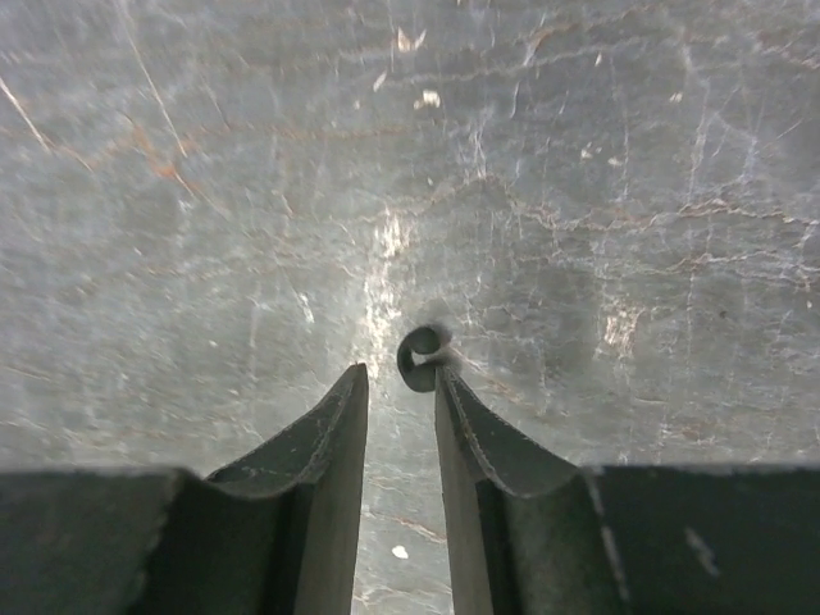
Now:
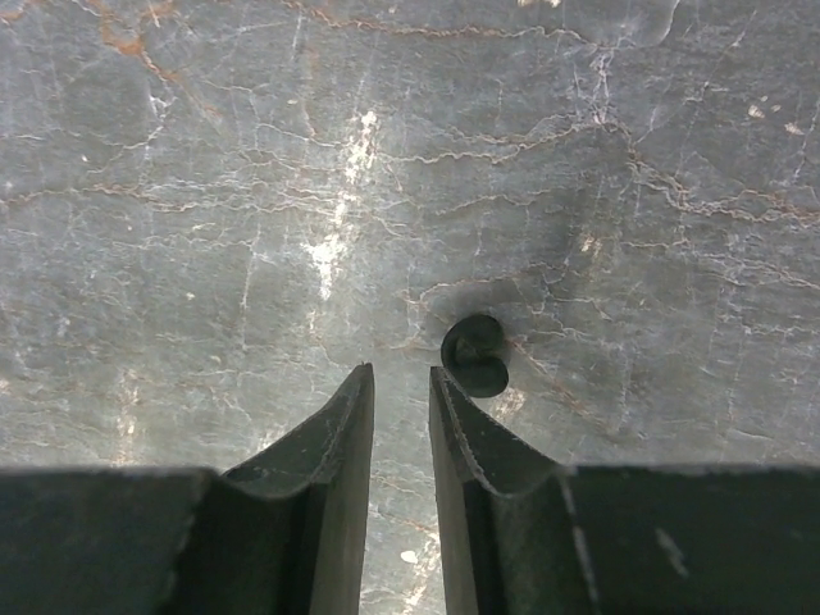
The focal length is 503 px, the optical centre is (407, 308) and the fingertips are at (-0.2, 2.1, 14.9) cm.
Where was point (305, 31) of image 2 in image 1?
[279, 145]
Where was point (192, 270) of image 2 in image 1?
[214, 324]
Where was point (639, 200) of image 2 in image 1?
[521, 226]
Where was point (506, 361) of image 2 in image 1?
[448, 364]
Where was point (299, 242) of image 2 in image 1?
[287, 292]
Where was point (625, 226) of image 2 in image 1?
[515, 246]
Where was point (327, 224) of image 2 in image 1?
[306, 275]
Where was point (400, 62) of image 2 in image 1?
[343, 156]
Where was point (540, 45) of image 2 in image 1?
[432, 131]
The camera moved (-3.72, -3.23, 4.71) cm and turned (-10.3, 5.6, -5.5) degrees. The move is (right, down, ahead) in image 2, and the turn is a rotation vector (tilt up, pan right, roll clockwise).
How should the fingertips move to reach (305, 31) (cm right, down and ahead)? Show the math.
Match in image 1: (279, 145)
Lens distortion: small
Without the rotation = (279, 145) rotated by (10.3, -5.6, 5.5) degrees = (235, 15)
Parallax in x = 235 - 305 = -70 px
Pixels from centre = 235 - 407 = -172 px
Depth = (focal length · move right - pixels from centre · move ahead) / parallax = (503 · (-3.72) - (-172) · 4.71) / (-70) = (-1871.16 - (-810.12)) / (-70) = -1061.04 / (-70) = 15.2 cm
Right of the camera = (x - centre x) · depth / focal length = (305 - 407) · 15.2 / 503 = -3.1 cm
Down from the camera = (y - centre y) · depth / focal length = (31 - 308) · 15.2 / 503 = -8.4 cm
Offset = (right, down, depth) - fingertips = (-3.1, -8.4, 15.2) - (-0.2, 2.1, 14.9) = (-2.9, -10.5, 0.3) cm
Between the fingers? no
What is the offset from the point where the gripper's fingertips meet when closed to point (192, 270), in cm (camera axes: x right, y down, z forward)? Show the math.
Match in image 1: (214, 324)
Lens distortion: small
Without the rotation = (214, 324) rotated by (10.3, -5.6, 5.5) degrees = (156, 209)
Parallax in y = 209 - 270 = -61 px
Pixels from centre = 209 - 308 = -99 px
Depth = (focal length · move down - pixels from centre · move ahead) / parallax = (503 · (-3.23) - (-99) · 4.71) / (-61) = (-1624.69 - (-466.29)) / (-61) = -1158.4 / (-61) = 19.0 cm
Right of the camera = (x - centre x) · depth / focal length = (192 - 407) · 19.0 / 503 = -8.1 cm
Down from the camera = (y - centre y) · depth / focal length = (270 - 308) · 19.0 / 503 = -1.4 cm
Offset = (right, down, depth) - fingertips = (-8.1, -1.4, 19.0) - (-0.2, 2.1, 14.9) = (-7.9, -3.5, 4.1) cm
Between the fingers? no
